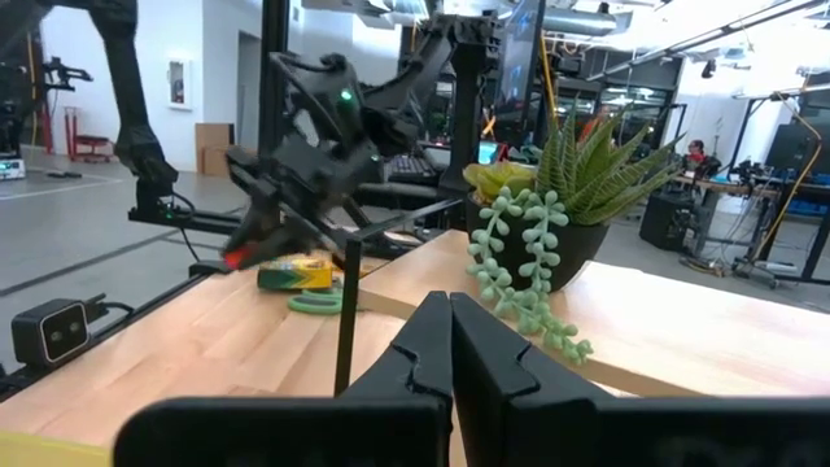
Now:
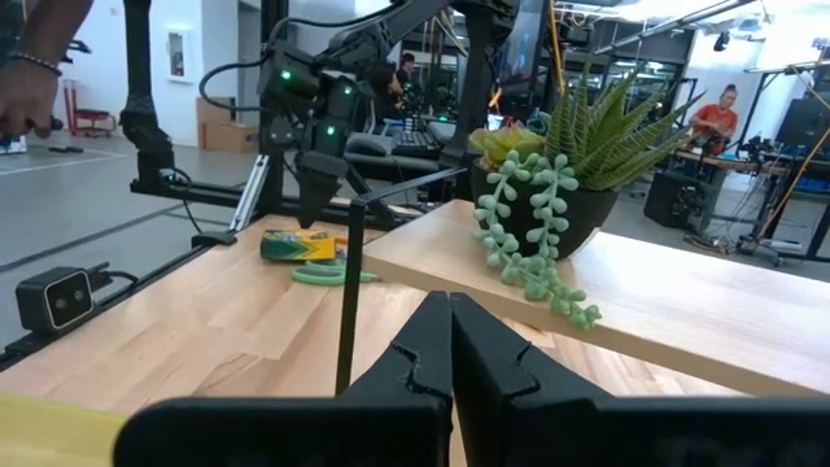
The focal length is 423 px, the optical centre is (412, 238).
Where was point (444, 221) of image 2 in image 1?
[439, 253]
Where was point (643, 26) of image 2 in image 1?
[633, 55]
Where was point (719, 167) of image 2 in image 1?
[711, 191]
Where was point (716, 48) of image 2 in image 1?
[704, 75]
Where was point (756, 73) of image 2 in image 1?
[743, 99]
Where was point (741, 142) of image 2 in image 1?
[731, 165]
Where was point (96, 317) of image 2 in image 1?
[91, 349]
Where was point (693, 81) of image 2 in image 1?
[683, 106]
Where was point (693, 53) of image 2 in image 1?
[681, 80]
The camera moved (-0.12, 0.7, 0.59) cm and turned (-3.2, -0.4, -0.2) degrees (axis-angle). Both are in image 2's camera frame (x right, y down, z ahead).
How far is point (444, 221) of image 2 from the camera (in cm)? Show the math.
Same point in image 1: (439, 253)
Lens distortion: small
With the camera's turn undone = (439, 253) rotated by (3.2, 0.4, 0.2) degrees = (442, 229)
Shift in y = 229 - 221 = 8 px, too small to triangulate
Depth ≈ 36.0 cm
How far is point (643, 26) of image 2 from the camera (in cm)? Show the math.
Same point in image 1: (633, 55)
Lens distortion: small
With the camera's turn undone = (633, 55) rotated by (3.2, 0.4, 0.2) degrees = (643, 26)
Shift in x = 643 - 643 = 0 px, too small to triangulate
Depth ≈ 504.6 cm
